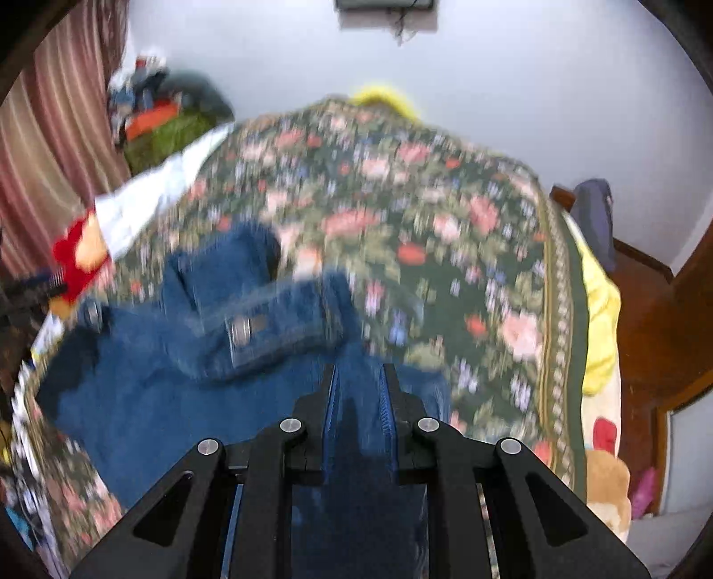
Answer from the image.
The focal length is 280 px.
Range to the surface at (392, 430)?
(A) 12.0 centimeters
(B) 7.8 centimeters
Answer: B
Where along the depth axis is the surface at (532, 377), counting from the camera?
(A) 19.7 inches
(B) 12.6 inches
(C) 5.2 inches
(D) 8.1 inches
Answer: D
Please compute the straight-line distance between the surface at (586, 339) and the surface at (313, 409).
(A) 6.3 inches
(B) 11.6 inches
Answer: B
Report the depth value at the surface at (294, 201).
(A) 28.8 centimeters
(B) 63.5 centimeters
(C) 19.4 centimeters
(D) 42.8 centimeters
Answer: D
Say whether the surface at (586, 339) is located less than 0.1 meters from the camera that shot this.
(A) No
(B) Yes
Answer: A
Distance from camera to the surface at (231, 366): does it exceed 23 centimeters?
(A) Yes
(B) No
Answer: B
